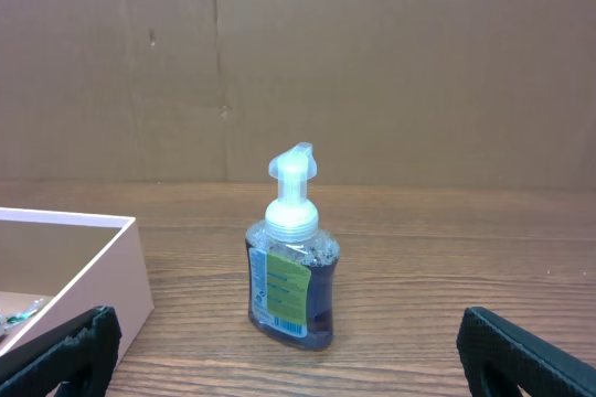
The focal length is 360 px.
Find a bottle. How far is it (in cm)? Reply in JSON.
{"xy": [293, 249], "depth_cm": 27.6}
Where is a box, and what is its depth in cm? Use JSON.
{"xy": [16, 255], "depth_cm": 34.6}
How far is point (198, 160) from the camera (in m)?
0.623
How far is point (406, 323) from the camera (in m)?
0.340
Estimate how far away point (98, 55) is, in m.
0.549
